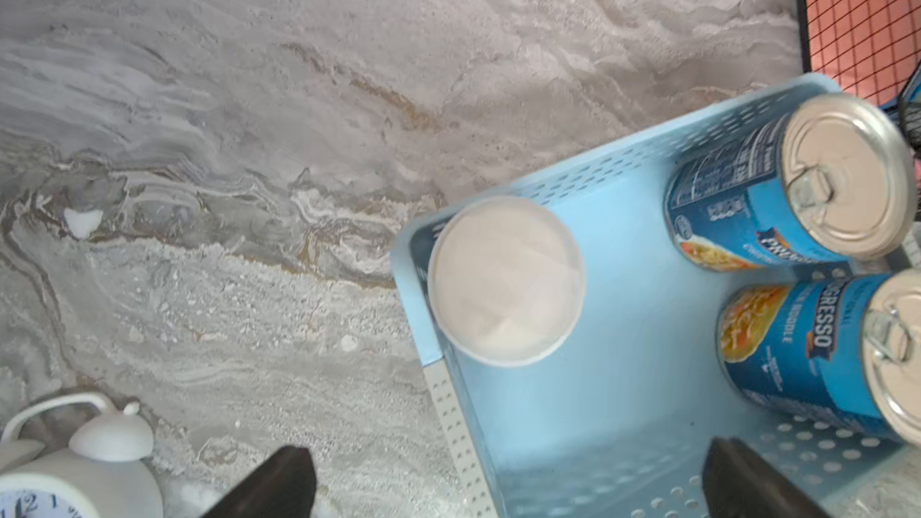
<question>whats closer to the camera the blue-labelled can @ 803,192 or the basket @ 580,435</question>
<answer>The blue-labelled can</answer>
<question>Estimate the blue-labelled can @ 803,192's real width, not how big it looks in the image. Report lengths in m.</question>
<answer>0.076 m</answer>
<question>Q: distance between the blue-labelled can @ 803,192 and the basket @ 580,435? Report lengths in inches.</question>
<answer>7.6 in</answer>
